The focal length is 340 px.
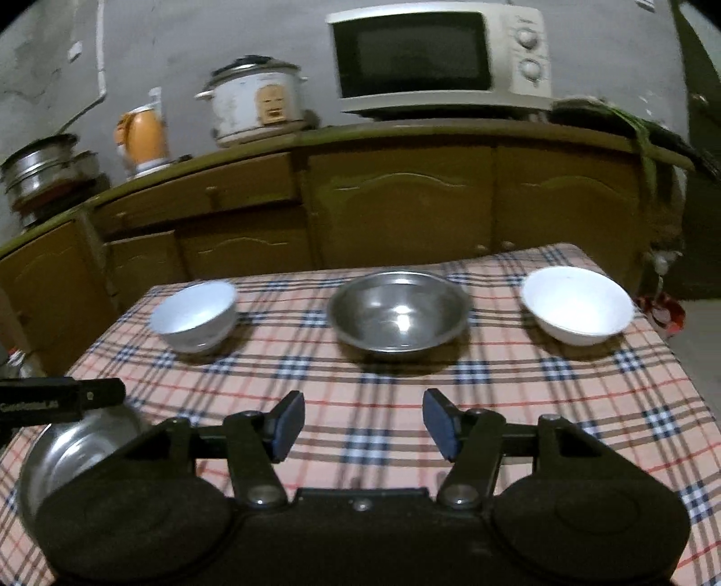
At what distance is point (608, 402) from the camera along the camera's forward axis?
10.43 inches

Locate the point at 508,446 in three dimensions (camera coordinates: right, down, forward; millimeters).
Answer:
(41, 36, 82)

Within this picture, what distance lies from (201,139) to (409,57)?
92.0cm

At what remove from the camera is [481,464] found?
6.5 cm

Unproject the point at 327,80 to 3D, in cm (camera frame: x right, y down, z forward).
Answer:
(-11.4, -77.6, 90.5)

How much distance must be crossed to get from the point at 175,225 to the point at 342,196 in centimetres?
45.2

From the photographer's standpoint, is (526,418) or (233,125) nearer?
(526,418)

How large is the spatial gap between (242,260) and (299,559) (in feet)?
2.619

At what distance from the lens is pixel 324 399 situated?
0.331m

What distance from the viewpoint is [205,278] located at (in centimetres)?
82.0

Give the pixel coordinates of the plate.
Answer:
(67,450)

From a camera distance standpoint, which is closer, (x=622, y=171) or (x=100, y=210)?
(x=622, y=171)

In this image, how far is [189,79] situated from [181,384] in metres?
1.239

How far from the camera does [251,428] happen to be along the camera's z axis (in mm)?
85

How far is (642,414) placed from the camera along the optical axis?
0.237m

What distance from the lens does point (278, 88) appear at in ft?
2.292

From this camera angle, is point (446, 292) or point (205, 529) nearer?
point (205, 529)

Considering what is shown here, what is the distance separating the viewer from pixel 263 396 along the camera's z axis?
0.343m
